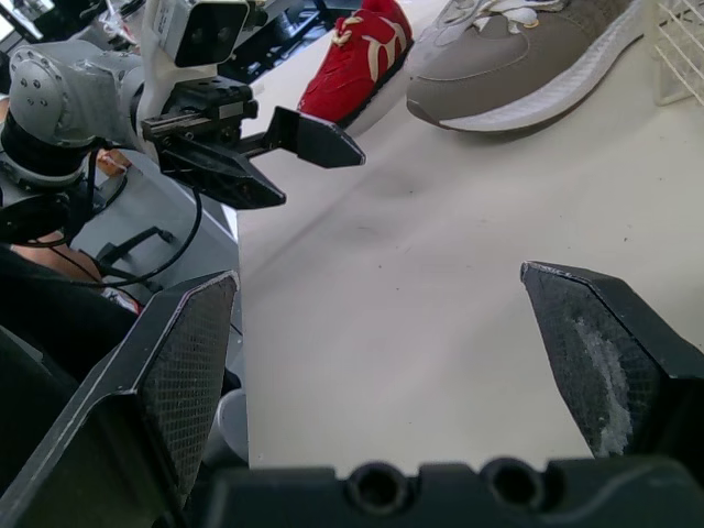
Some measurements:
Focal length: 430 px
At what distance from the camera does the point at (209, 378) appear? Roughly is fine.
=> 3 inches
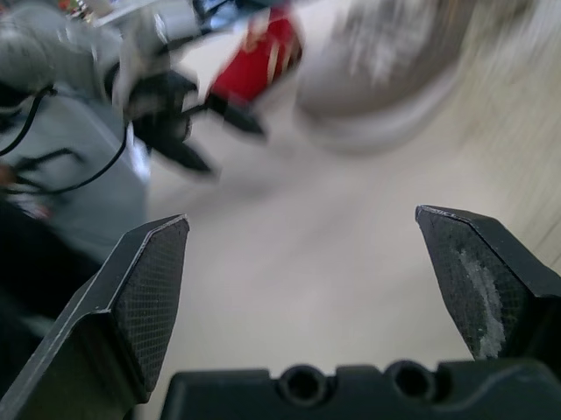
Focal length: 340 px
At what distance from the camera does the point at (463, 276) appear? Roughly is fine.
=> 3 inches
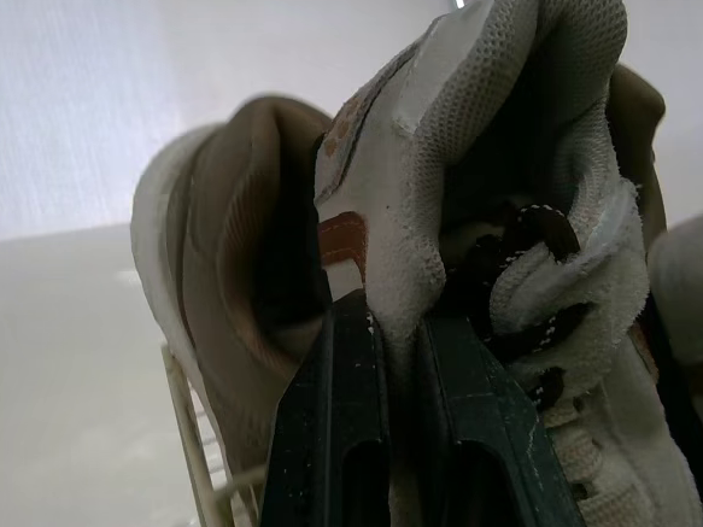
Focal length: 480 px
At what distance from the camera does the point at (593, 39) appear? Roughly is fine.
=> 3 inches
